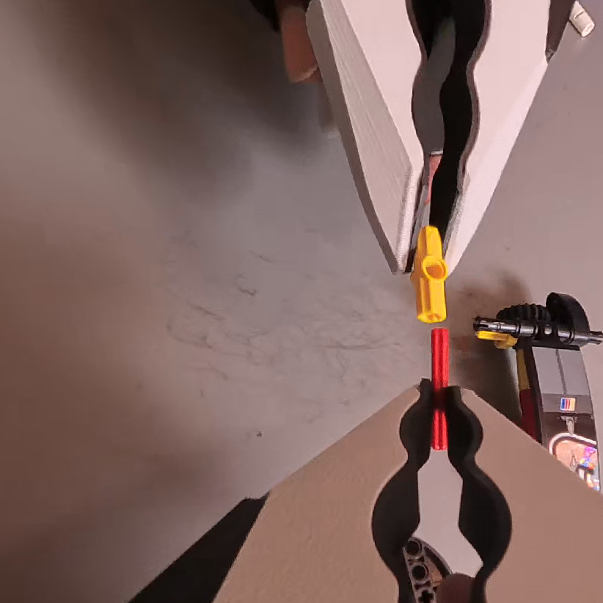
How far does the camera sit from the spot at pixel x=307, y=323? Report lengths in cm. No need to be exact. ~22 cm
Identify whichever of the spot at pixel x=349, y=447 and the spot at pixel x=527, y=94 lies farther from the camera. the spot at pixel x=527, y=94
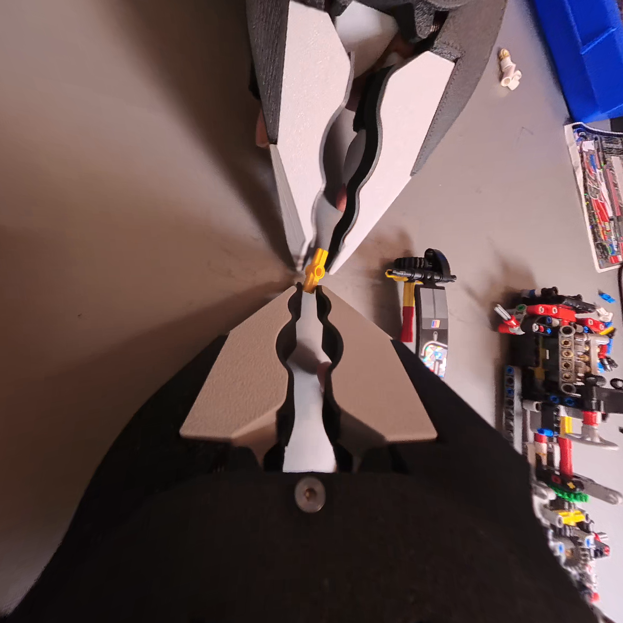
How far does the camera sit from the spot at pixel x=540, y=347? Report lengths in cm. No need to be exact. ~21 cm
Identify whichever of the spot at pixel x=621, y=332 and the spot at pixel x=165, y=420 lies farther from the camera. the spot at pixel x=621, y=332
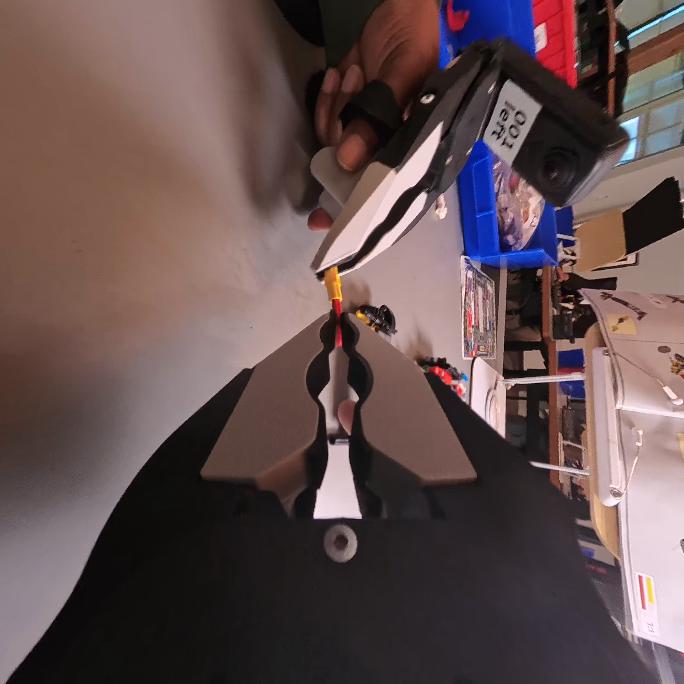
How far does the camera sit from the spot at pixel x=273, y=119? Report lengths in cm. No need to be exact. ~19 cm
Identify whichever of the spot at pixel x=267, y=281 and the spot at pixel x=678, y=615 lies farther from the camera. the spot at pixel x=678, y=615
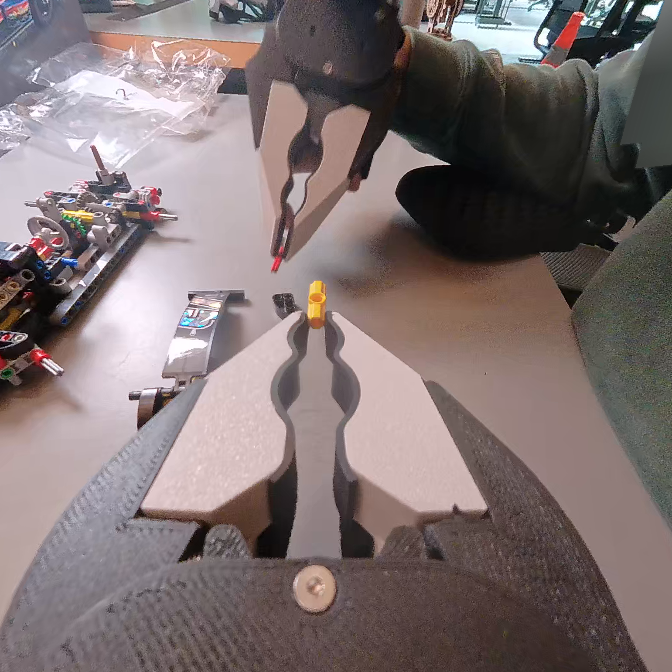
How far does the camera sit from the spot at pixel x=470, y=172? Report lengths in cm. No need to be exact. ~35 cm
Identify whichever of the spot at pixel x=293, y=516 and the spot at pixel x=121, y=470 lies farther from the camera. the spot at pixel x=293, y=516
